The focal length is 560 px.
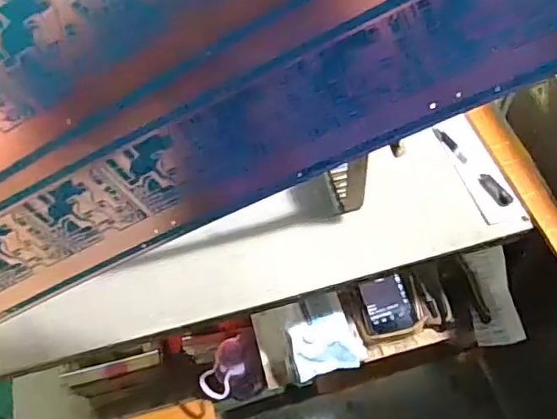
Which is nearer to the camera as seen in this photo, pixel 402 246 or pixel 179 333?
pixel 402 246

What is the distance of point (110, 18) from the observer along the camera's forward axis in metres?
0.217

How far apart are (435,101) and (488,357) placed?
1145mm

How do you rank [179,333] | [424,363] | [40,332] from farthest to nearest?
[424,363], [179,333], [40,332]

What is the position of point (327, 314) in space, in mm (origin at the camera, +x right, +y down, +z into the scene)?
(72, 153, 810)

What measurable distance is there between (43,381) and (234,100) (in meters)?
1.043

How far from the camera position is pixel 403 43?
0.231m

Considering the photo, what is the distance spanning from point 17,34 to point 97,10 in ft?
0.111

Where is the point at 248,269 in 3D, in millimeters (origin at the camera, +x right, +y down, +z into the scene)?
(-39, 78, 719)

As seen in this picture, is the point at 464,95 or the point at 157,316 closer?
the point at 464,95

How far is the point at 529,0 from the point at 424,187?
526 millimetres

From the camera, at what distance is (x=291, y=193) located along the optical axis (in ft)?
2.394

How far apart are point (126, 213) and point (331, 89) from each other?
126 mm

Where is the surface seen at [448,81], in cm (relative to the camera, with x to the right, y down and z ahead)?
(7.5, -5.6, 24.4)

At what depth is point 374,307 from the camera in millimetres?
863

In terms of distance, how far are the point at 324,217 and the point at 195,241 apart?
0.170m

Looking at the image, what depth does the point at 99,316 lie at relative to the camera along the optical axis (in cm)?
65.5

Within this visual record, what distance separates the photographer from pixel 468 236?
2.272ft

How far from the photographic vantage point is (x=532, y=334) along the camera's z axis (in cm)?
114.0

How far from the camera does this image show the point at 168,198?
0.953 feet

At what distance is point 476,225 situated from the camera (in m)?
0.695

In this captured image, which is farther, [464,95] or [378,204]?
[378,204]

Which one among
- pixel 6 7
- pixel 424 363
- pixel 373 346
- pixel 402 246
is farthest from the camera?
pixel 424 363
